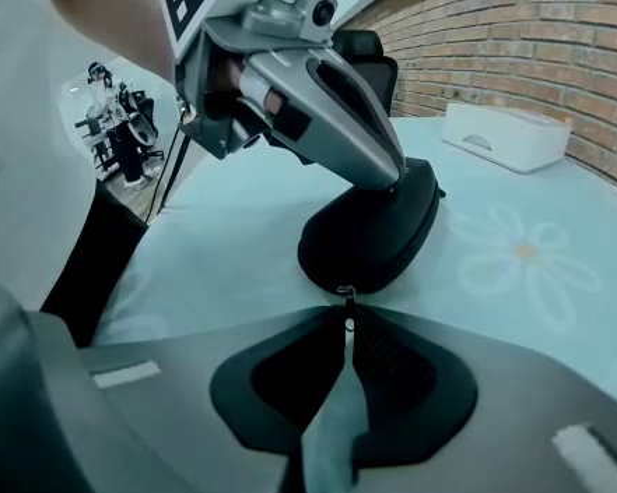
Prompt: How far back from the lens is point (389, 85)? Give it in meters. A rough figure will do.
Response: 0.85 m.

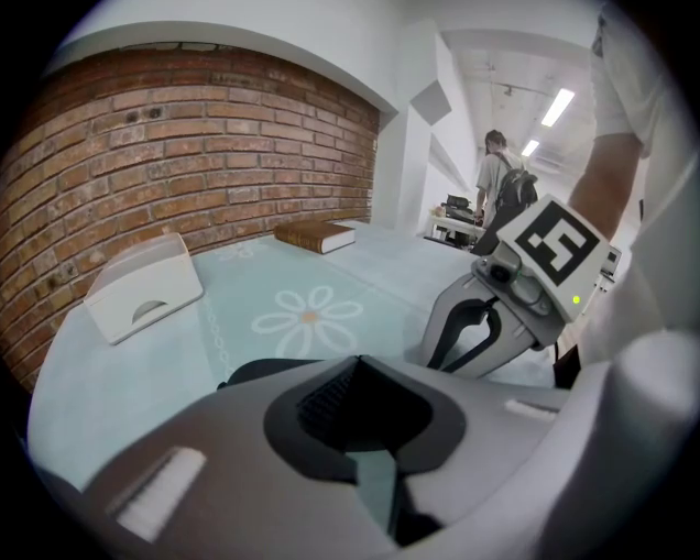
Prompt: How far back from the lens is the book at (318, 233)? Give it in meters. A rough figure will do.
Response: 0.45 m.

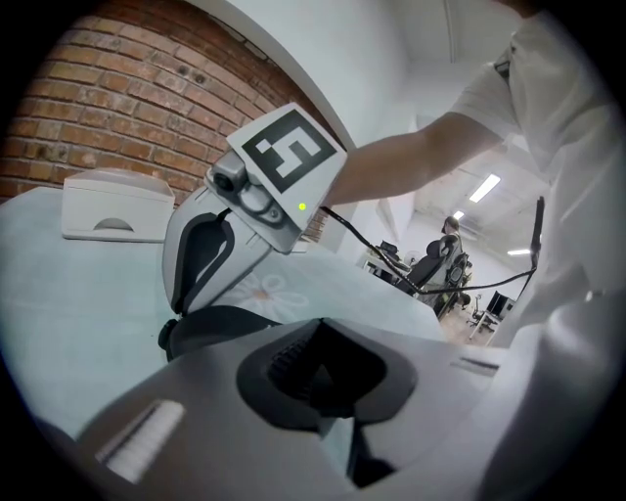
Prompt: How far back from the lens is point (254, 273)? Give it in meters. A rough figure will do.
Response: 0.27 m.

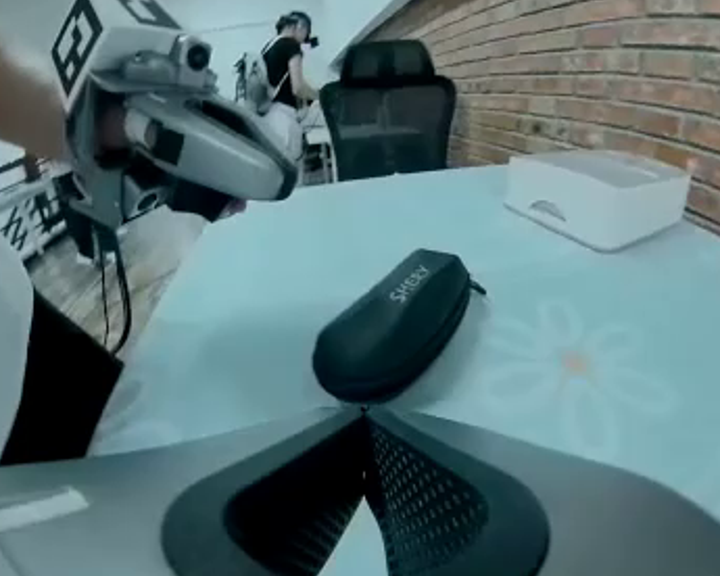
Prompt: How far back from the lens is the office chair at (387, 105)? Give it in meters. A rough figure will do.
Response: 1.08 m.

